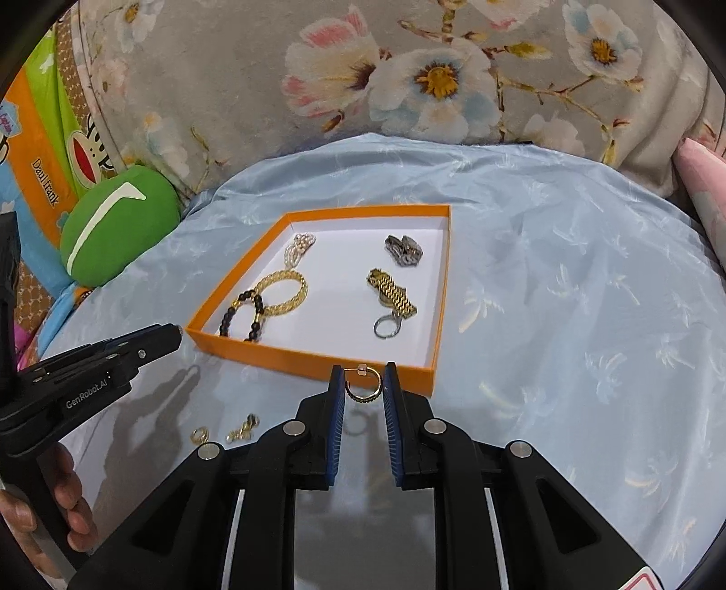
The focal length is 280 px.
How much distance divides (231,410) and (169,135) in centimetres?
61.0

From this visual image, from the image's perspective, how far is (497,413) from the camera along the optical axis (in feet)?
0.480

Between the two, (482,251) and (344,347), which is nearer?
(344,347)

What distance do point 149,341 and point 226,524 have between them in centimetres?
12.9

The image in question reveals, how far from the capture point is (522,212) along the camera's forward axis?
285 millimetres

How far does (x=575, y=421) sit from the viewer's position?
0.126 m

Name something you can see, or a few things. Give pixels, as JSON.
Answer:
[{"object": "black bead bracelet", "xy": [240, 313]}, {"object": "gold chain bracelet", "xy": [283, 290]}, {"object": "green plush", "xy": [118, 222]}]

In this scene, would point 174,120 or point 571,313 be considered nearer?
point 571,313

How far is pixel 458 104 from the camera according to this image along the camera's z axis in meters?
0.354

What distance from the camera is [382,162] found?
1.233ft

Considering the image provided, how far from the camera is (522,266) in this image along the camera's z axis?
0.744 ft

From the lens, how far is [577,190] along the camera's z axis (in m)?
0.282

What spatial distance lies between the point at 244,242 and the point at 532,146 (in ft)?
1.654

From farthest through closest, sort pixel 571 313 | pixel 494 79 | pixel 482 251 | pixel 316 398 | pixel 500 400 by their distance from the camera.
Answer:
pixel 494 79 > pixel 482 251 > pixel 571 313 > pixel 500 400 > pixel 316 398

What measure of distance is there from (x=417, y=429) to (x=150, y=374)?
27.1 centimetres

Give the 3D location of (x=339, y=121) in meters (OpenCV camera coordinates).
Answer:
(-0.044, -0.321, 0.416)

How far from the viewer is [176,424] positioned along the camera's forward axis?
0.172 meters

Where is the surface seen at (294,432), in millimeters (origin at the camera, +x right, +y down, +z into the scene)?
(-21, 37, 75)
